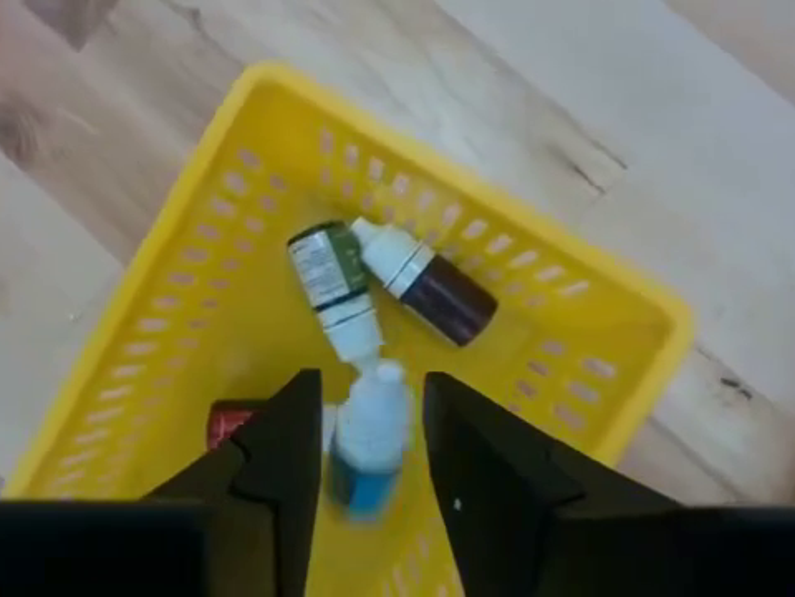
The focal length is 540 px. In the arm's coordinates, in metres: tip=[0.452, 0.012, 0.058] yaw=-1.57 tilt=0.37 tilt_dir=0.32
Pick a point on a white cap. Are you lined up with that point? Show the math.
White cap: pixel (395, 256)
Where the gripper would land: (380, 360)
Error right in the image ≈ 0.004 m
Error up in the image ≈ 0.031 m
Image right, in the arm's axes = (cos(yaw), sin(yaw)) = (cos(-1.57), sin(-1.57)) = (0.001, -1.000)
Image up, in the arm's axes = (-sin(yaw), cos(yaw)) = (1.000, 0.001)
Move = error right · image right + error up · image up = 0.004 · (0.001, -1.000) + 0.031 · (1.000, 0.001) = (0.031, -0.004) m
Goal = tip + move = (0.452, 0.012) + (0.031, -0.004) = (0.483, 0.008) m
Distance to move = √(0.031² + (-0.004)²) = 0.031 m
Lined up (within 0.02 m)? 0.031 ≥ 0.02, so no
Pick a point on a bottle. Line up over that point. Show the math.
Bottle: pixel (419, 276)
Where the gripper would land: (380, 360)
Error right in the image ≈ 0.011 m
Error up in the image ≈ 0.026 m
Image right, in the arm's axes = (cos(yaw), sin(yaw)) = (cos(-1.57), sin(-1.57)) = (0.001, -1.000)
Image up, in the arm's axes = (-sin(yaw), cos(yaw)) = (1.000, 0.001)
Move = error right · image right + error up · image up = 0.011 · (0.001, -1.000) + 0.026 · (1.000, 0.001) = (0.026, -0.011) m
Goal = tip + move = (0.452, 0.012) + (0.026, -0.011) = (0.478, 0.001) m
Distance to move = √(0.026² + (-0.011)²) = 0.028 m
Already lined up (within 0.02 m)? 0.028 ≥ 0.02, so no
